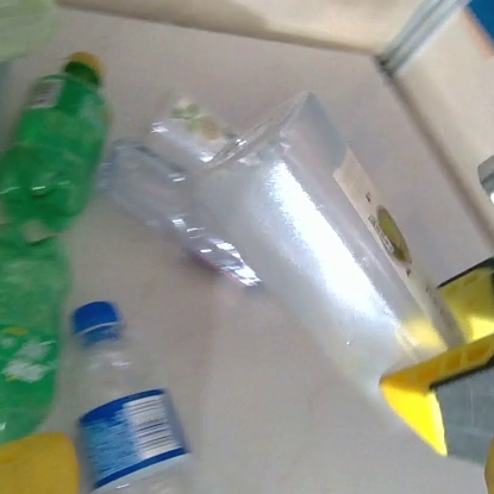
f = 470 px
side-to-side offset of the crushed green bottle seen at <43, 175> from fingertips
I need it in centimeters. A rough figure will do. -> Should be 15cm left.
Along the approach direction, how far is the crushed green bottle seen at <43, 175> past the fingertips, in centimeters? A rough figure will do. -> Approximately 24cm.
